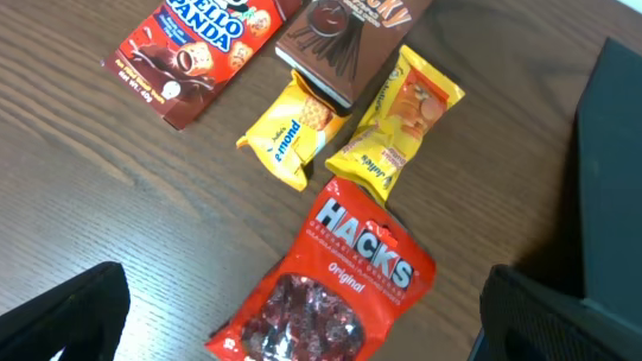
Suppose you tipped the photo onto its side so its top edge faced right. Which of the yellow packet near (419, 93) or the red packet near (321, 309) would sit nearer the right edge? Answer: the yellow packet
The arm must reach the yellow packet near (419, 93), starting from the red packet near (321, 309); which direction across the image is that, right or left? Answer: right
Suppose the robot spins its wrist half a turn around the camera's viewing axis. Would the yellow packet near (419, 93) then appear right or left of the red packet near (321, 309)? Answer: left
